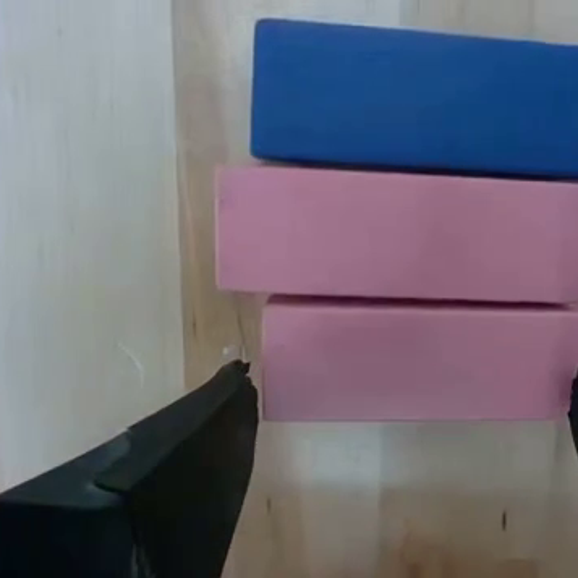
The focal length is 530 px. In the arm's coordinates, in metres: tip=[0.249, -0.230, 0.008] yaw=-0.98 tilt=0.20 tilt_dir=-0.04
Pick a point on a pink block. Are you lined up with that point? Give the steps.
Pink block: at (326, 232)
Spot straight below the gripper: (417, 387)
Error right in the image ≈ -0.019 m
Error up in the image ≈ 0.033 m
Image right, in the arm's axes = (cos(yaw), sin(yaw)) = (cos(-0.98), sin(-0.98)) = (0.557, -0.830)
Image up, in the arm's axes = (-sin(yaw), cos(yaw)) = (0.830, 0.557)
Move = error right × image right + error up × image up = -0.019 × (0.557, -0.830) + 0.033 × (0.830, 0.557) = (0.017, 0.034) m
New position = tip + move = (0.249, -0.230) + (0.017, 0.034) = (0.266, -0.196) m
Length of the move = √(0.017² + 0.034²) = 0.038 m
Lined up (within 0.02 m)? 0.038 ≥ 0.02, so no
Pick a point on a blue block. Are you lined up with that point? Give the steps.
Blue block: at (376, 97)
Spot straight below the gripper: (417, 387)
Error right in the image ≈ -0.008 m
Error up in the image ≈ 0.057 m
Image right, in the arm's axes = (cos(yaw), sin(yaw)) = (cos(-0.98), sin(-0.98)) = (0.557, -0.830)
Image up, in the arm's axes = (-sin(yaw), cos(yaw)) = (0.830, 0.557)
Move = error right × image right + error up × image up = -0.008 × (0.557, -0.830) + 0.057 × (0.830, 0.557) = (0.043, 0.038) m
New position = tip + move = (0.249, -0.230) + (0.043, 0.038) = (0.292, -0.192) m
Length of the move = √(0.043² + 0.038²) = 0.057 m
Lined up (within 0.02 m)? 0.057 ≥ 0.02, so no
